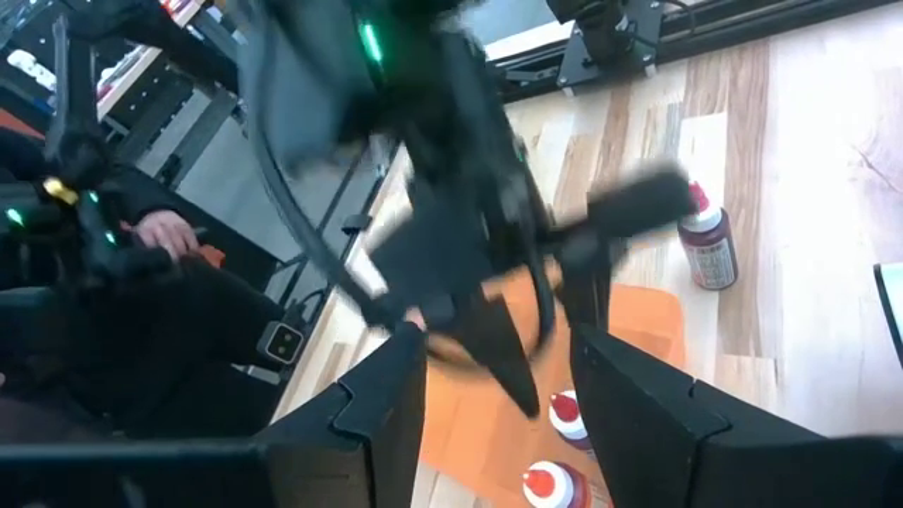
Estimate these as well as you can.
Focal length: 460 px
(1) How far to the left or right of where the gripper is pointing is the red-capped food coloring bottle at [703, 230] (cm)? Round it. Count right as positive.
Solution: 17
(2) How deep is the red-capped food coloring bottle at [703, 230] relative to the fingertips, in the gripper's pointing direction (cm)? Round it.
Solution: 22
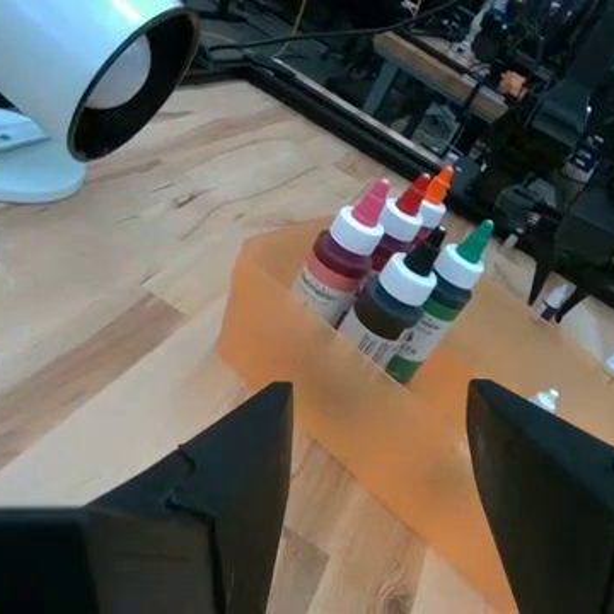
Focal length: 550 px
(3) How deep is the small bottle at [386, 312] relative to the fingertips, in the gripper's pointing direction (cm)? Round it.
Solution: 19
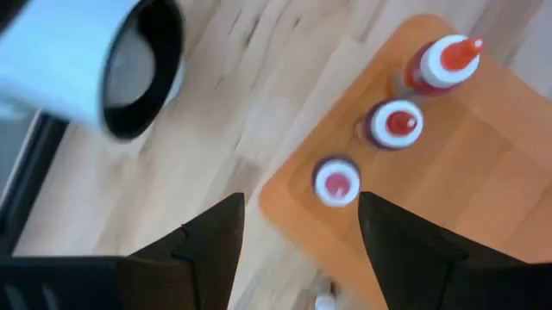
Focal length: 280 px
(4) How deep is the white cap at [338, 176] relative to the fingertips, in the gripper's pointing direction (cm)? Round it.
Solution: 6
